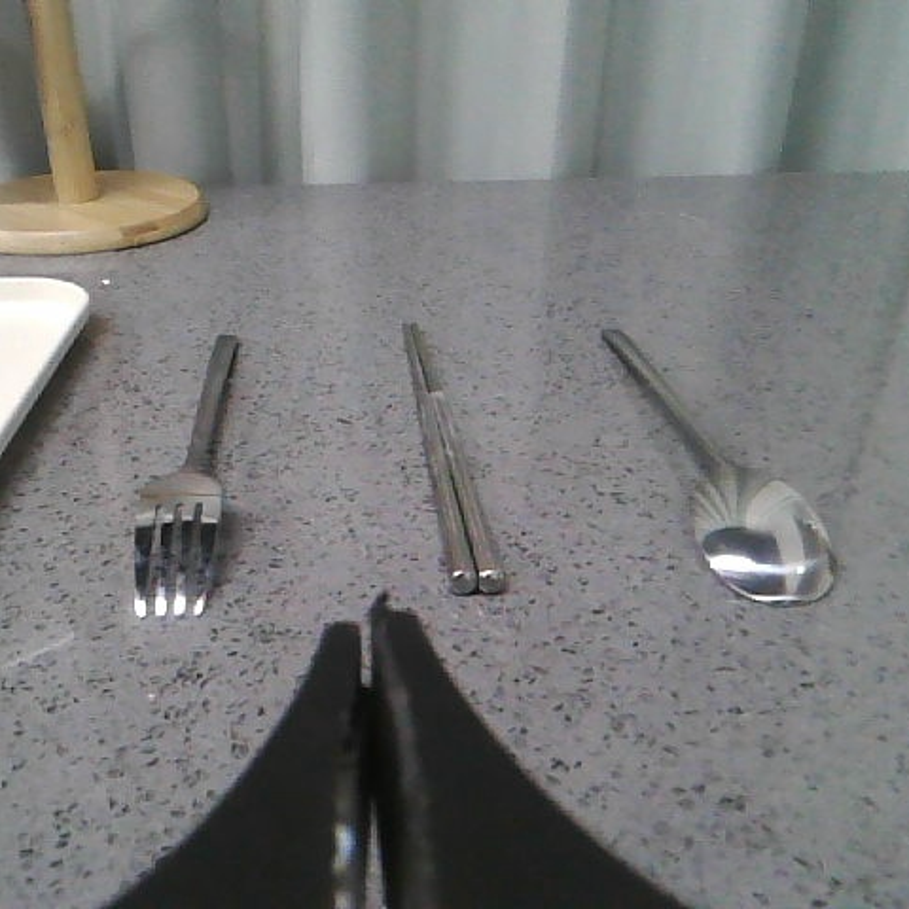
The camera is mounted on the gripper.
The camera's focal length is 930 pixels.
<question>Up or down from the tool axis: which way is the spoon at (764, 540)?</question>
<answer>To aim directly at the spoon at (764, 540), the end effector must shift, in its own frame, down.</answer>
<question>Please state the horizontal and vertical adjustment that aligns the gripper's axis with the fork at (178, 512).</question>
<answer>To center the fork at (178, 512) on the tool axis, the gripper moves 5.4 cm left and 4.3 cm down.</answer>
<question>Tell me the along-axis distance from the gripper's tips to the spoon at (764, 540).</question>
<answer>Projected onto the approach axis, the distance from the fingertips to the spoon at (764, 540) comes to 13.5 cm.</answer>
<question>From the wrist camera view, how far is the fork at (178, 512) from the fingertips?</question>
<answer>From the end effector fingertips to the fork at (178, 512) it is 15.7 cm.</answer>
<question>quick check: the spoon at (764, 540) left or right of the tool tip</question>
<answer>The lateral correction needed for the spoon at (764, 540) is to the right.</answer>
